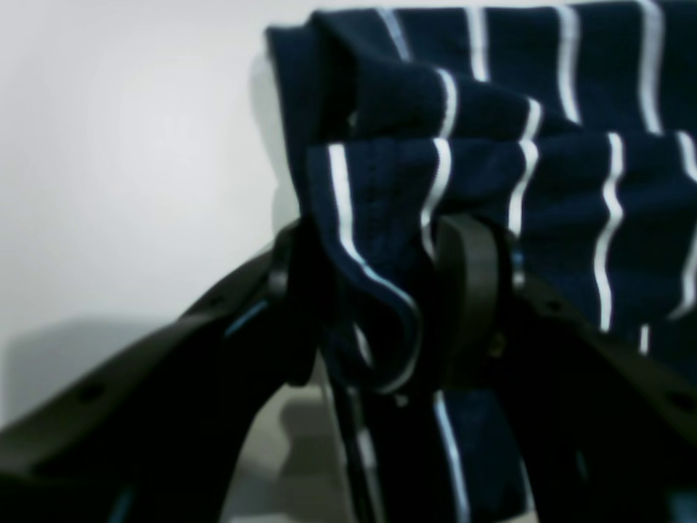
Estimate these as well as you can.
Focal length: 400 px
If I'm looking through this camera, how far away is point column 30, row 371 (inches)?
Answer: 5.1 in
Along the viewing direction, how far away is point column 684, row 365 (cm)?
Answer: 13.9 cm
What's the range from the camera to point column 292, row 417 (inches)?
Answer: 5.5 in
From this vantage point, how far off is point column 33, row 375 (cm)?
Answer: 13.0 cm
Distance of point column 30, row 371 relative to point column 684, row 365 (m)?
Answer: 0.227 m
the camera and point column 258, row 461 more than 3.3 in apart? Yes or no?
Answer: Yes
